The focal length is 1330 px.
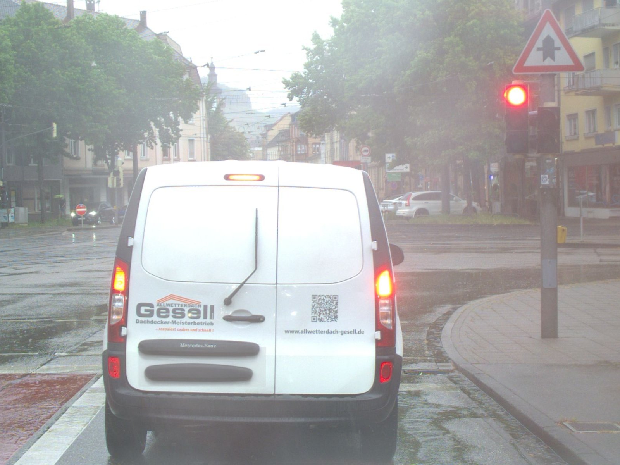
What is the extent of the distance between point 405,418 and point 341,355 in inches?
19.5

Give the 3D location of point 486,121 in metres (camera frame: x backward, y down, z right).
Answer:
(-64.75, -5.37, 8.59)

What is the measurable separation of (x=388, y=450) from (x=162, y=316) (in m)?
1.49

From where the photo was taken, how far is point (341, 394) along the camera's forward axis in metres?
7.43

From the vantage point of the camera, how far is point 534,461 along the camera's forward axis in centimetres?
805

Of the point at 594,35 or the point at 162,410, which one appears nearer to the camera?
the point at 162,410

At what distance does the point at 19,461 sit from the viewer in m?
7.93

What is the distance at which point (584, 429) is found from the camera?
29.0 ft

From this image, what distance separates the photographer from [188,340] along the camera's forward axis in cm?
742

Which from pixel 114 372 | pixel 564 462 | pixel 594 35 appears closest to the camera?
pixel 114 372

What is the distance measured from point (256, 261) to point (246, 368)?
1.97ft

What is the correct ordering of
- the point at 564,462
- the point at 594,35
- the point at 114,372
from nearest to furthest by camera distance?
the point at 114,372, the point at 564,462, the point at 594,35

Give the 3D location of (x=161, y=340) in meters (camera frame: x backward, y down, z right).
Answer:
(-7.43, 0.60, -0.84)

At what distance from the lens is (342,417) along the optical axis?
290 inches

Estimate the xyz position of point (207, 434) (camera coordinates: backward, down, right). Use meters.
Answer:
(-7.44, 1.12, -0.58)

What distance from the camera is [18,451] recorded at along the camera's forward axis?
27.2ft

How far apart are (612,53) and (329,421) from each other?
20.5ft

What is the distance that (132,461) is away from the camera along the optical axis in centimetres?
738

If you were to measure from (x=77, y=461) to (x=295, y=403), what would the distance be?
1271 mm

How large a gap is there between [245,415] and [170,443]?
0.44 metres

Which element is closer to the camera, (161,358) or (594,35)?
(161,358)

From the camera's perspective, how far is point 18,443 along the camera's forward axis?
24.1ft

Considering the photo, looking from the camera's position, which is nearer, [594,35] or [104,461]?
[104,461]
